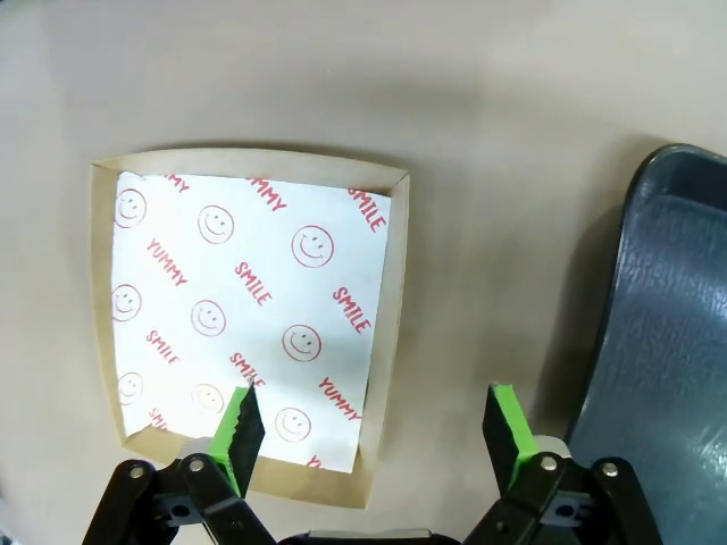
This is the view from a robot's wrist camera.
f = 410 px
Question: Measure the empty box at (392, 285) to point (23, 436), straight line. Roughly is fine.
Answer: About 333 mm.

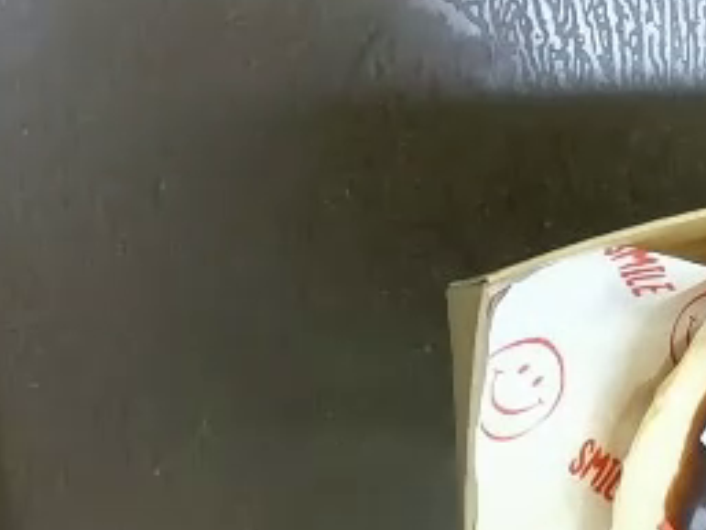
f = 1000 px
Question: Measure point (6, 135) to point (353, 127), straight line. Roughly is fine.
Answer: About 83 mm.

